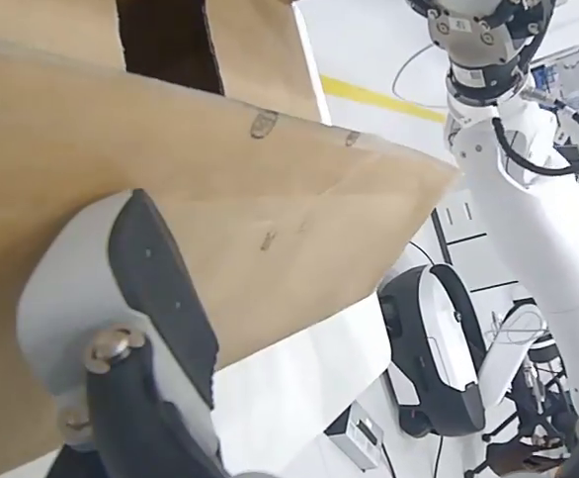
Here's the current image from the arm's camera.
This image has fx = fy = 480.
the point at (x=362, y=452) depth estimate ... 1.63 m
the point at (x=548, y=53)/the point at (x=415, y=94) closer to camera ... the point at (x=415, y=94)
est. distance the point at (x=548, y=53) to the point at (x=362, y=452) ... 6.70 m
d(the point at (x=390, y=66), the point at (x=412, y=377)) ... 2.36 m
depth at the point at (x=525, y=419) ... 2.39 m
